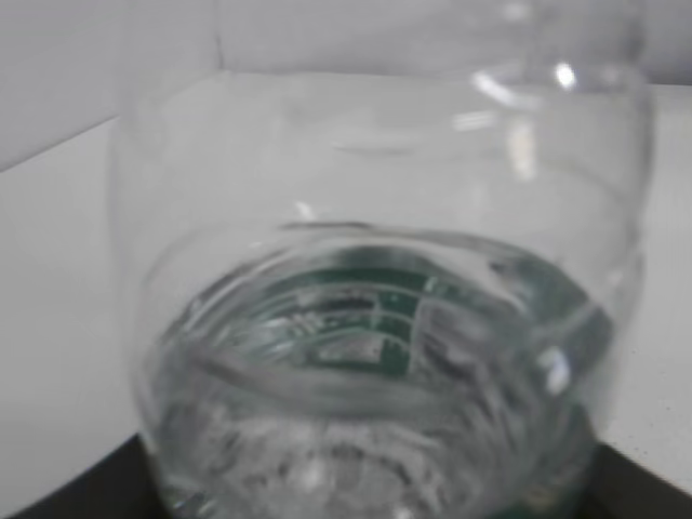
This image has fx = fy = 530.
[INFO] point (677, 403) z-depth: 175 mm
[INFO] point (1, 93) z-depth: 376 mm
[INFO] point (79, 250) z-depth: 262 mm
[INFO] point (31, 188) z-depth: 330 mm
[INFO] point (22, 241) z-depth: 271 mm
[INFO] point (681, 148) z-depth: 396 mm
